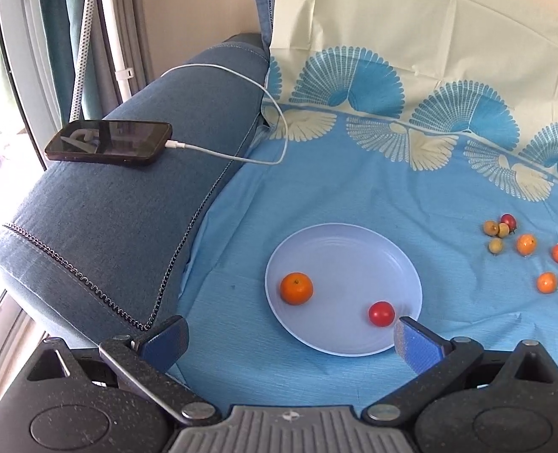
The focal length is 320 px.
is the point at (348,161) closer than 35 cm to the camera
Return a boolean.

False

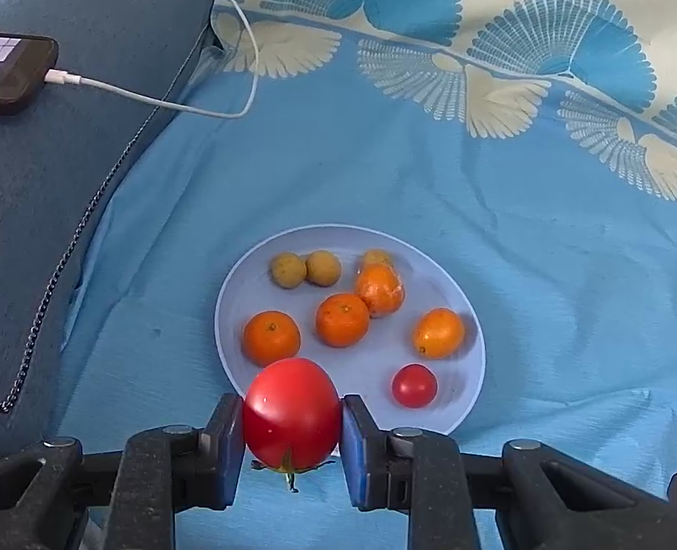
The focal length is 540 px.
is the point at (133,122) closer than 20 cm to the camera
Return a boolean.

False

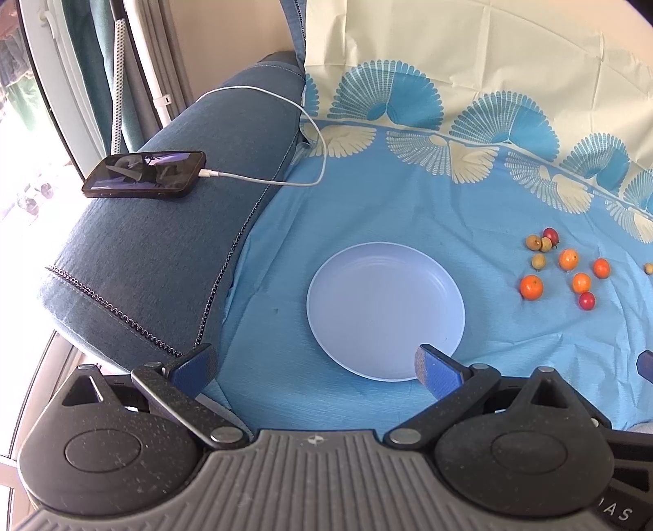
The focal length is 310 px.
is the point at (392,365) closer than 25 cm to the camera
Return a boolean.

False

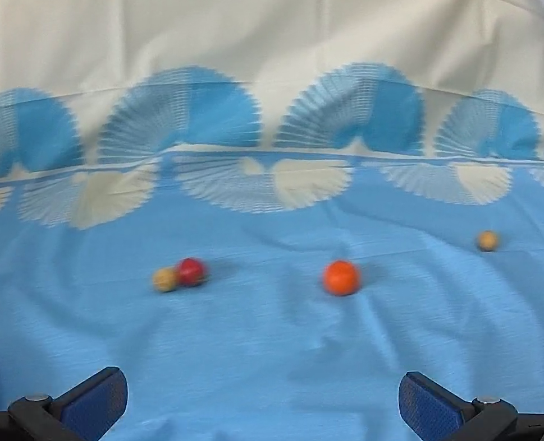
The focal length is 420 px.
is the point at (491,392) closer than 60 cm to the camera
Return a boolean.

True

